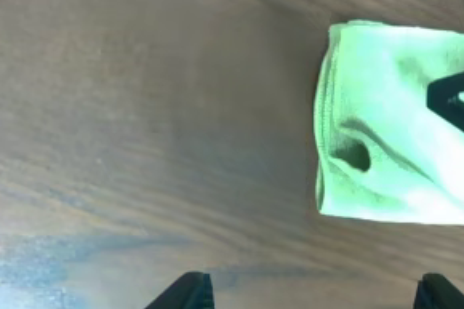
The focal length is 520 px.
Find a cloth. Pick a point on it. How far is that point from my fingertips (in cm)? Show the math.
Where the fingertips would meet: at (304, 298), depth: about 9.5 cm
Cloth: at (407, 170), depth: about 35.7 cm
Ahead = object depth - fingertip depth = 35.7 - 9.5 = 26.2 cm
Right of the fingertips: about 6.8 cm
Down from the fingertips: about 0.4 cm
Distance = sqrt(ahead^2 + right^2 + down^2) = sqrt(26.2^2 + 6.8^2 + 0.4^2) = 27.1 cm
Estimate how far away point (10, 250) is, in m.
0.30
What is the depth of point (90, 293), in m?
0.31
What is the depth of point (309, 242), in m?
0.36
